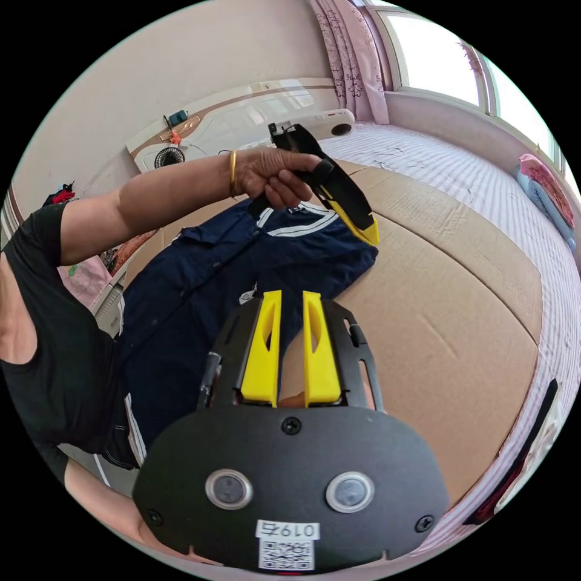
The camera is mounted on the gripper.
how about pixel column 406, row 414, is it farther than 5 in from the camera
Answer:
yes
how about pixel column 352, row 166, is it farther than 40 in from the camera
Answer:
no
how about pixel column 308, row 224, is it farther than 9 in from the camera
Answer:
yes
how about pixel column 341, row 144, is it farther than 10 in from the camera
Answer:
yes
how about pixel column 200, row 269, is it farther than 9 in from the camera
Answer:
yes
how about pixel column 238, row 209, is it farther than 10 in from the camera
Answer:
yes
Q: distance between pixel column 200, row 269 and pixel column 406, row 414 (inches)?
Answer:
21.8 in
